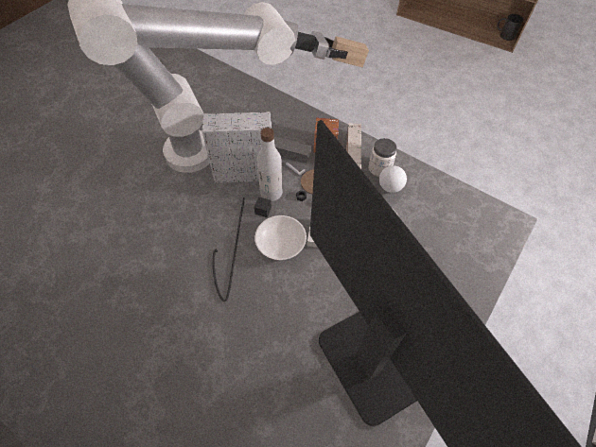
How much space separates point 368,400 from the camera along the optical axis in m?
0.909

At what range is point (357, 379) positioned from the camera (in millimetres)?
931

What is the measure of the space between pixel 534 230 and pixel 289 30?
1423 mm

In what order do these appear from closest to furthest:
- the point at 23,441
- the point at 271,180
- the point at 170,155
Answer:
the point at 23,441, the point at 271,180, the point at 170,155

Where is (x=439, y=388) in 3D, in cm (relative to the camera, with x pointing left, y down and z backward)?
(-22.1, 25.9, -68.9)

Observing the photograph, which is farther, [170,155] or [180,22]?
[170,155]

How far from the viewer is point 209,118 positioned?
106.9cm

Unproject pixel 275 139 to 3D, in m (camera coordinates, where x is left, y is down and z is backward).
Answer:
(0.064, -0.240, -1.257)

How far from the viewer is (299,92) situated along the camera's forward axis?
2.363 meters

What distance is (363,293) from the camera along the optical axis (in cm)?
82.2

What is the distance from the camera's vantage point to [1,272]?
1.064m

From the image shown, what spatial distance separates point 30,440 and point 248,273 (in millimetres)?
547

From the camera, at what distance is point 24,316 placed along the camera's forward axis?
39.61 inches

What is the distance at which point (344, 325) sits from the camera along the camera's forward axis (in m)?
0.993

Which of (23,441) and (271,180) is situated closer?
(23,441)

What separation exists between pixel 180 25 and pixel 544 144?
75.75 inches

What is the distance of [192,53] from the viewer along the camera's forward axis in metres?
1.512

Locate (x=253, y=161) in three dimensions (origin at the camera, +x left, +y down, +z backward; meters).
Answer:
(0.117, -0.162, -1.146)

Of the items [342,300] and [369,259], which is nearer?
[369,259]

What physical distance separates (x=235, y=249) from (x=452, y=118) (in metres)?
1.628

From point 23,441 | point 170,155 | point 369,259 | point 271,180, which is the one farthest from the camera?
point 170,155

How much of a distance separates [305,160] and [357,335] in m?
0.517

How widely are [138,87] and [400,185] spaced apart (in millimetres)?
683
